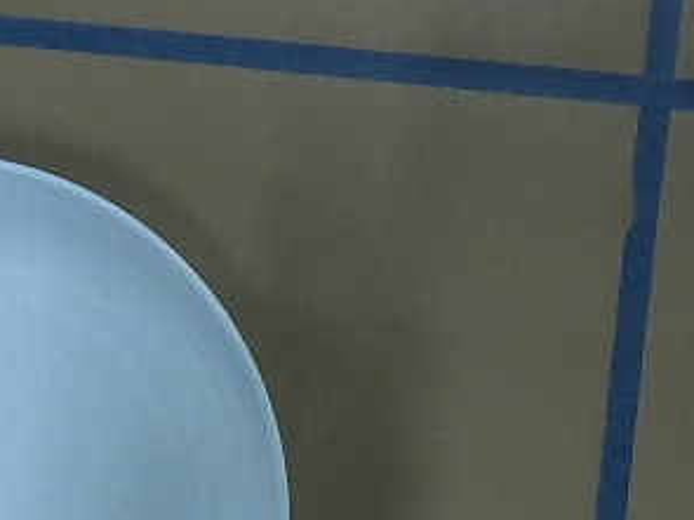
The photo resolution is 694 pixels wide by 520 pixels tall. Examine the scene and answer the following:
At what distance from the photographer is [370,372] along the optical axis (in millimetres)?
354

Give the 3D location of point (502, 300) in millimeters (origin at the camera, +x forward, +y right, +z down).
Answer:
(351, 50, 13)

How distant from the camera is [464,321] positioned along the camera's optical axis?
352mm

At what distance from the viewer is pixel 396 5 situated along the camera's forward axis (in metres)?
0.37

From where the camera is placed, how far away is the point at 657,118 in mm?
354

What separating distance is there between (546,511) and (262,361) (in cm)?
10.5

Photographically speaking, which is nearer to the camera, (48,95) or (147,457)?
(147,457)

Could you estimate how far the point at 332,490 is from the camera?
0.35 meters

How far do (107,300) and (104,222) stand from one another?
26mm

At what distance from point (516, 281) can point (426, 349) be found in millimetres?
37

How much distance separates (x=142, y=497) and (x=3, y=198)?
0.10m

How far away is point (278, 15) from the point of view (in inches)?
14.67

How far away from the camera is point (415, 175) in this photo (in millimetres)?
360

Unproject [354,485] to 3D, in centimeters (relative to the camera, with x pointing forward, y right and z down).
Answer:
(35.0, 0.2, 7.4)

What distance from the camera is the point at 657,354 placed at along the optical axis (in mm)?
343

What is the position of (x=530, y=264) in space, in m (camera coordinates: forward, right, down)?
(0.352, 0.060, 0.002)

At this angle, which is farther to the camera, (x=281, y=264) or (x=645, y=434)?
(x=281, y=264)

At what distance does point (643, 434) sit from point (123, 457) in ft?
0.55

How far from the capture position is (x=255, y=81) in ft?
1.22

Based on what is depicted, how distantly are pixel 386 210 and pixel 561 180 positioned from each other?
0.06m

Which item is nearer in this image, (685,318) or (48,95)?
(685,318)
